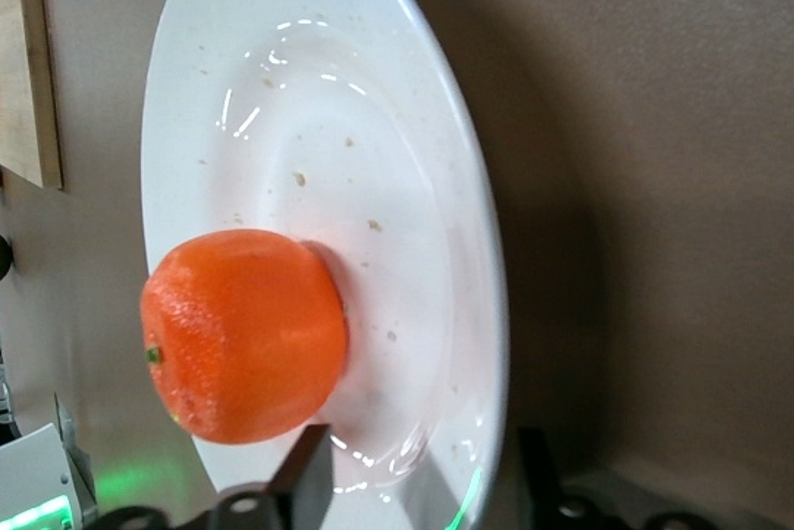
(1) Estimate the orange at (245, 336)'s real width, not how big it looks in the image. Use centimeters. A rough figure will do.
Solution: 6 cm
